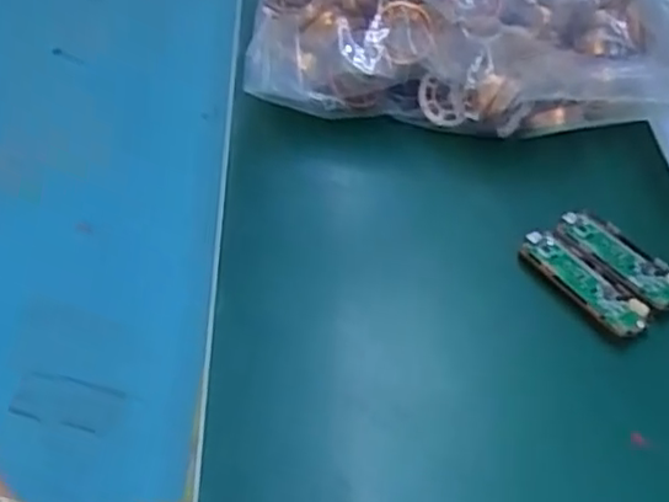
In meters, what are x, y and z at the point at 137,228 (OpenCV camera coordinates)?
(-0.486, -0.056, 1.892)

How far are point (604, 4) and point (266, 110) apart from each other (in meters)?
0.23

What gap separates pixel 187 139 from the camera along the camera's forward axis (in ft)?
5.70

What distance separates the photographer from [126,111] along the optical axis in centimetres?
175.6

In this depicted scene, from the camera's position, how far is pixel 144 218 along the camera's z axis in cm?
186.1

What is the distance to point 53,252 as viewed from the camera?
2001mm

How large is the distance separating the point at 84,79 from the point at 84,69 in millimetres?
23

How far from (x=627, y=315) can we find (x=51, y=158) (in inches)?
69.35

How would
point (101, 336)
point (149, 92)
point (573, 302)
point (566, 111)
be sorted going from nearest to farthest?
1. point (573, 302)
2. point (566, 111)
3. point (149, 92)
4. point (101, 336)

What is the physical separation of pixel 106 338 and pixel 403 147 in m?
1.61

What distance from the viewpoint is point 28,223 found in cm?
198.7

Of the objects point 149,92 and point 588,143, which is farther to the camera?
point 149,92

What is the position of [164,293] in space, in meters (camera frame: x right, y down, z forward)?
(-0.429, 0.107, 1.927)

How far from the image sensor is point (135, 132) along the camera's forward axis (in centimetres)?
177.4

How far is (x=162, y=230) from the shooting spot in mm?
1843

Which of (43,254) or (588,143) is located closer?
(588,143)

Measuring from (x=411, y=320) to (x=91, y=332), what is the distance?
1641mm

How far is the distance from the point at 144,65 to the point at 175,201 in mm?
311

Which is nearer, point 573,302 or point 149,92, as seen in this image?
point 573,302

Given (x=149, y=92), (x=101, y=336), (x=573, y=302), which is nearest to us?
(x=573, y=302)

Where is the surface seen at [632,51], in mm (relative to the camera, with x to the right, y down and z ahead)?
(187, -126, 473)

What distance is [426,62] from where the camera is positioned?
0.48m

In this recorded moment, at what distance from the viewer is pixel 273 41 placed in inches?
19.44
